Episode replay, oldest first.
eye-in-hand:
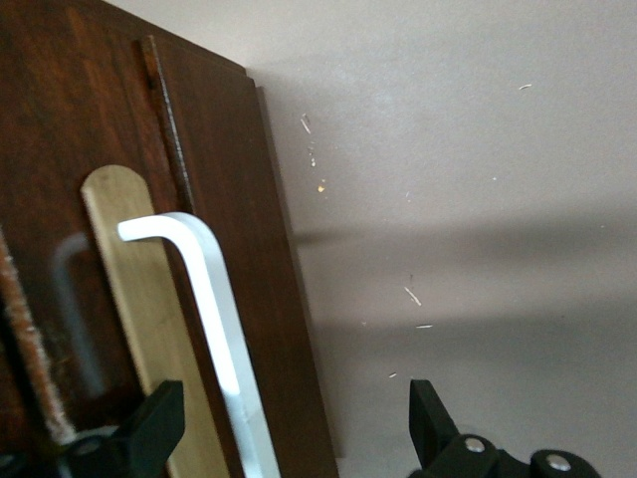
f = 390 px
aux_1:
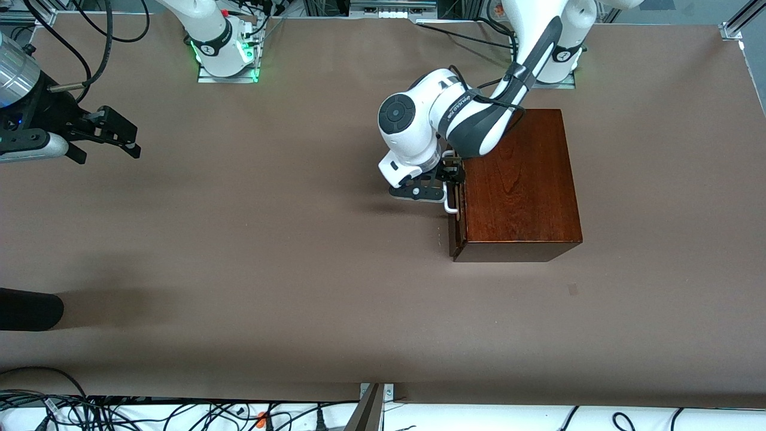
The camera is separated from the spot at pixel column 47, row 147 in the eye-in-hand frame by 12 centimetres.
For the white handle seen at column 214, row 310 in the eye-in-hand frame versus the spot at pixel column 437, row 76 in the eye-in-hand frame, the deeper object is the spot at pixel column 437, row 76 in the eye-in-hand frame.
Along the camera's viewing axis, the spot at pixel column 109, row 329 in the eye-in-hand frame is 13 centimetres out.
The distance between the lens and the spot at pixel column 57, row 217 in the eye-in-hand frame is 12 centimetres.
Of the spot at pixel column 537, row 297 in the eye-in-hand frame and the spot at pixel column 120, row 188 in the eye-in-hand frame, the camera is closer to the spot at pixel column 120, row 188 in the eye-in-hand frame.
